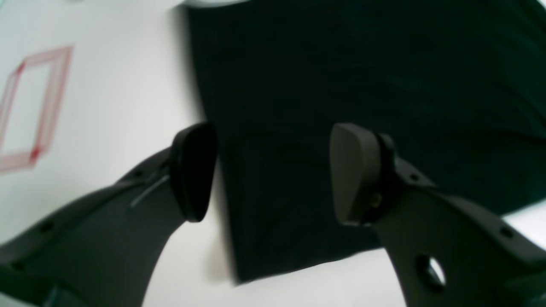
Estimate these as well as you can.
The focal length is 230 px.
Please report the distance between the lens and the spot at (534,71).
roughly 31.2 cm
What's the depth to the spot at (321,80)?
roughly 32.0 cm
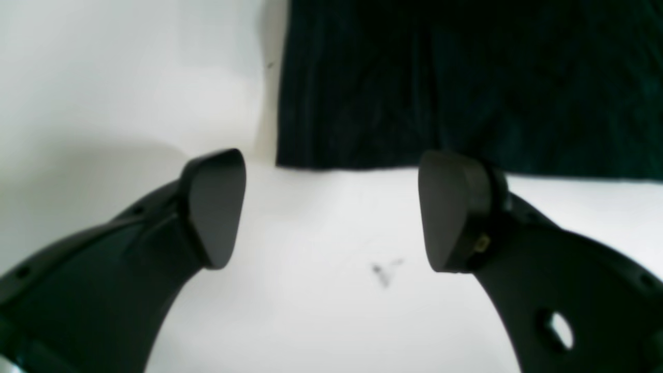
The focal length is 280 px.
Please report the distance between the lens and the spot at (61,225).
roughly 13.2 cm
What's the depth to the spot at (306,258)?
roughly 14.6 cm
